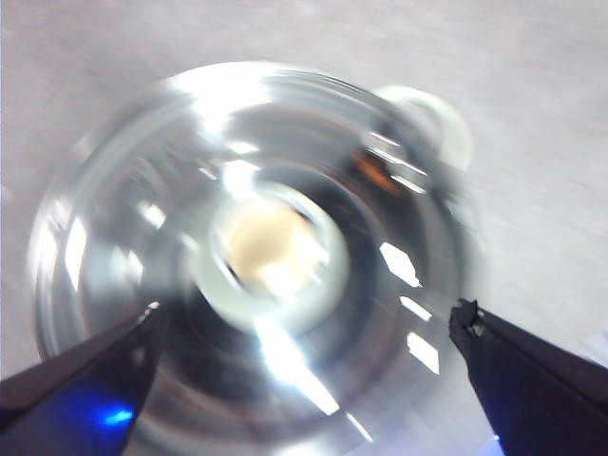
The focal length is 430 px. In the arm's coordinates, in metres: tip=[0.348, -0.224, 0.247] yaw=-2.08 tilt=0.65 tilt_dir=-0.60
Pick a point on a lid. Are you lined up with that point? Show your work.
Lid: at (115, 238)
Where the gripper would land if lowered straight down: (292, 342)
Gap right in the picture ≈ -0.110 m
Gap up in the picture ≈ 0.057 m
Picture right, in the arm's axes = (cos(yaw), sin(yaw)) = (cos(-2.08), sin(-2.08)) = (-0.487, -0.873)
Picture up, in the arm's axes = (-sin(yaw), cos(yaw)) = (0.873, -0.487)
Move = gap right × picture right + gap up × picture up = -0.110 × (-0.487, -0.873) + 0.057 × (0.873, -0.487) = (0.103, 0.068) m
New position = tip + move = (0.348, -0.224) + (0.103, 0.068) = (0.451, -0.156) m
Distance to move = √(0.103² + 0.068²) = 0.123 m
Lined up (within 0.02 m)? 0.123 ≥ 0.02, so no
